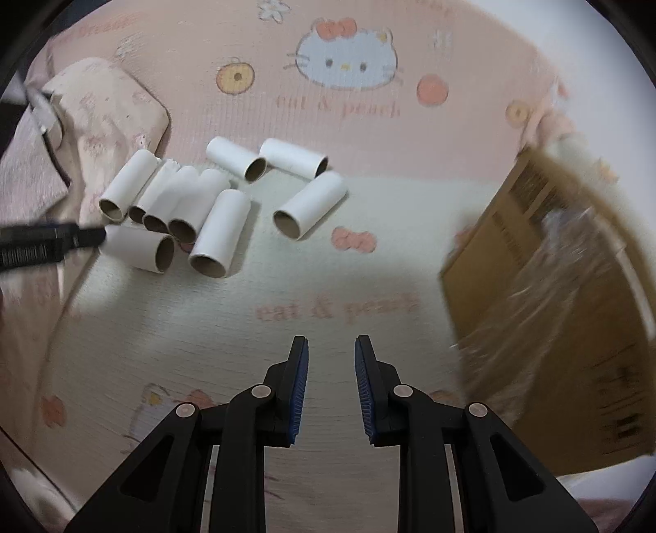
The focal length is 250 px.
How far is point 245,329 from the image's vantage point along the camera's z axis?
221 mm

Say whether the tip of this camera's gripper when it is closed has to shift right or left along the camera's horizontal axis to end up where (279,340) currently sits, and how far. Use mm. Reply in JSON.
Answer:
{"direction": "left", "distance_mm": 45}

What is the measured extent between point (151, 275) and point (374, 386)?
0.27m

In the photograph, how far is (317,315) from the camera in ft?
0.79

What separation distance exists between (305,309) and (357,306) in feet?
0.17

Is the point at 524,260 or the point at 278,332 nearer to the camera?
the point at 524,260

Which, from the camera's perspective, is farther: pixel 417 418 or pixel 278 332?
pixel 278 332

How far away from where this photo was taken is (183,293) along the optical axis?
0.756ft

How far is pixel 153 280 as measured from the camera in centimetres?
23.2

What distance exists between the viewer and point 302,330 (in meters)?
0.23

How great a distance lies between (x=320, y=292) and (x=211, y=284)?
0.11m

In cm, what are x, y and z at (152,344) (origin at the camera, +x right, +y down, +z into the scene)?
(-16.9, 6.7, 19.4)

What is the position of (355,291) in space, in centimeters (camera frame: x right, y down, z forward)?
(2.8, 1.7, 25.8)

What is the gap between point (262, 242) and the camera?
0.28 metres

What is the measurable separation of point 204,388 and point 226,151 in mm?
312

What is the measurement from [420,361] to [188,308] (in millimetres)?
233

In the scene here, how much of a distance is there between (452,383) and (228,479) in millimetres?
236

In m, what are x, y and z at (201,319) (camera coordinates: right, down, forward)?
(-0.122, 0.043, 0.218)

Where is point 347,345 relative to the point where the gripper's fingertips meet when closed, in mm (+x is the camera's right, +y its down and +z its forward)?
(17, 28, 97)

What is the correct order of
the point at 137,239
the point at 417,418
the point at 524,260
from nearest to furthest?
the point at 417,418
the point at 524,260
the point at 137,239

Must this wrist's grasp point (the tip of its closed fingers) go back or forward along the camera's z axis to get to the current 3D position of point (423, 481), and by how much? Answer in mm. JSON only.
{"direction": "back", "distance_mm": 89}

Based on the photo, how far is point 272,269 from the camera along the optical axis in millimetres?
261

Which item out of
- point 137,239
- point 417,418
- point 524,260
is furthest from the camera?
point 137,239

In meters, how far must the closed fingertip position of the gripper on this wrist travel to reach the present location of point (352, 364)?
0.10

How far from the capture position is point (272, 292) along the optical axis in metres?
0.25

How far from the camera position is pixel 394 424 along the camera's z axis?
66 mm
